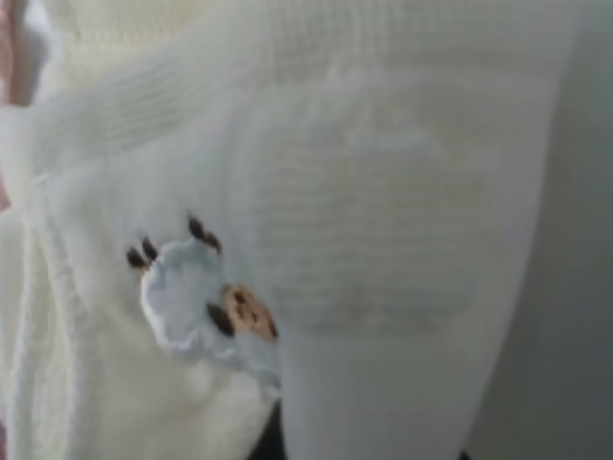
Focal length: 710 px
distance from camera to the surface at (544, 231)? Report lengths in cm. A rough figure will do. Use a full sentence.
Looking through the camera, the surface at (544, 231) is about 13 cm away.
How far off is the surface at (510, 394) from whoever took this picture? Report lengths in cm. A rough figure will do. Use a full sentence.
The surface at (510, 394) has a depth from the camera of 14 cm.
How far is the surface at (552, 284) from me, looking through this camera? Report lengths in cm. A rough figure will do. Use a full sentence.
Looking through the camera, the surface at (552, 284) is about 13 cm away.
